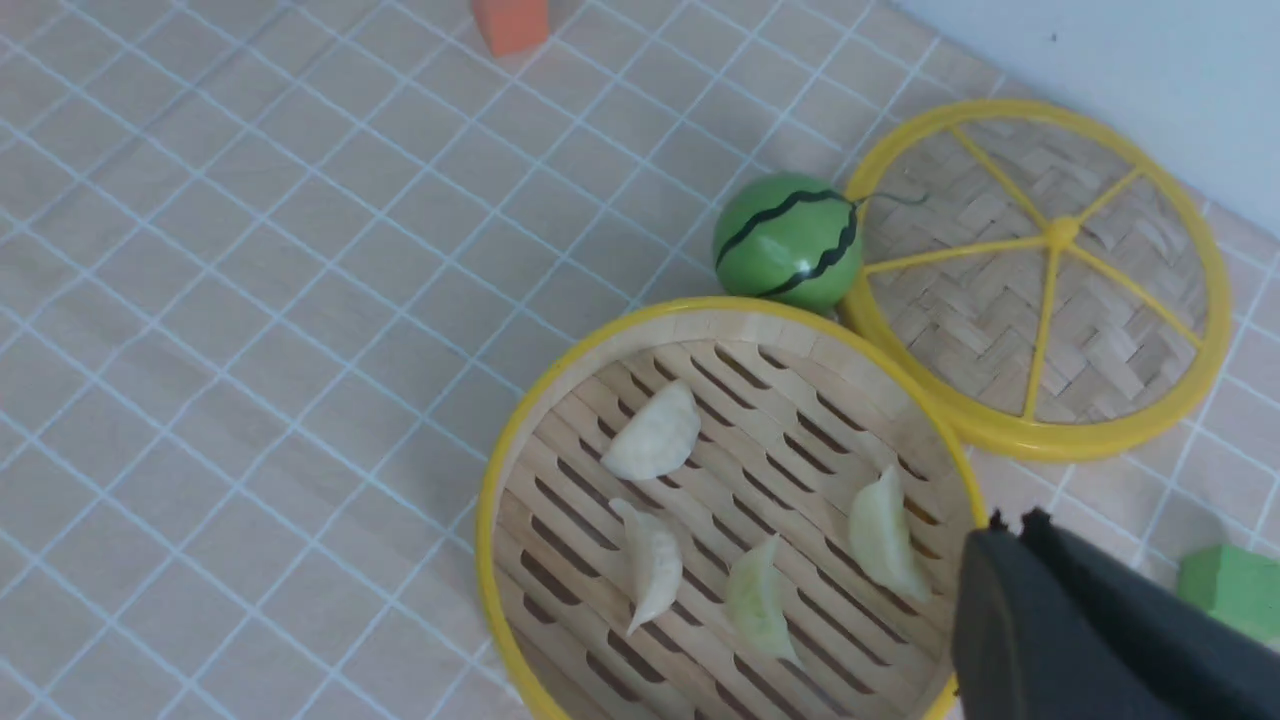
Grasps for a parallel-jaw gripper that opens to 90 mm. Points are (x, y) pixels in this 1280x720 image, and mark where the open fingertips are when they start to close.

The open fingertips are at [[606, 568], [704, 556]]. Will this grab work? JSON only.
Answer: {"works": true}

